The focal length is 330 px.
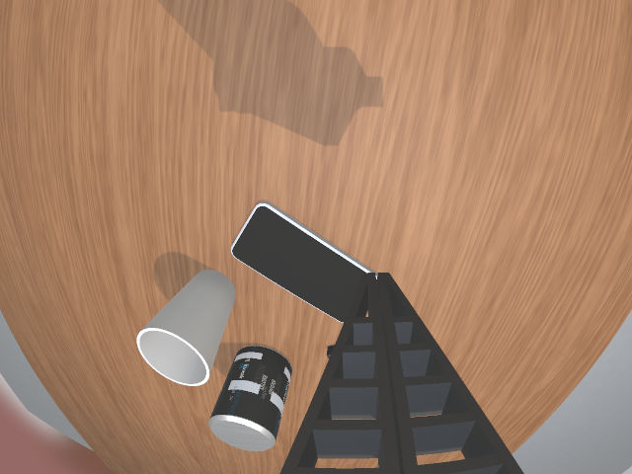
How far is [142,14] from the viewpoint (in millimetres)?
226

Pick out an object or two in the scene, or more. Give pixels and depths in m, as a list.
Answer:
- cup [193, 326]: 0.258 m
- phone [299, 260]: 0.307 m
- can [252, 399]: 0.309 m

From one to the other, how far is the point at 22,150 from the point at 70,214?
122 millimetres

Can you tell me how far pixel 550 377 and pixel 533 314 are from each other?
14.6 centimetres

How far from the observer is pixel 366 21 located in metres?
0.212

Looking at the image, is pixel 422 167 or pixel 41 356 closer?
pixel 422 167

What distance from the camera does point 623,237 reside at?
0.248m

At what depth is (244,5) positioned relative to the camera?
21.7 centimetres

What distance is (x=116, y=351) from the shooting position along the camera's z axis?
0.452 meters

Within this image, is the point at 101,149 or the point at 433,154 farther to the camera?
the point at 101,149

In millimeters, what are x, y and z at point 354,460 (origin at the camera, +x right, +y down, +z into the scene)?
(60, 405, 503)

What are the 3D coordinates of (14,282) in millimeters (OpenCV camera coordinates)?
(-574, 85, 442)

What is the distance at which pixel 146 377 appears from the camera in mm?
470

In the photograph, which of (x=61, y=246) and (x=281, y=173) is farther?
(x=61, y=246)

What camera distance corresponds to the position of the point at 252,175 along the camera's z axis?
0.284 metres

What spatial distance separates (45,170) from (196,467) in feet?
2.383

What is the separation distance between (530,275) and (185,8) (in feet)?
1.353

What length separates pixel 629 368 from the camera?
1.351 metres
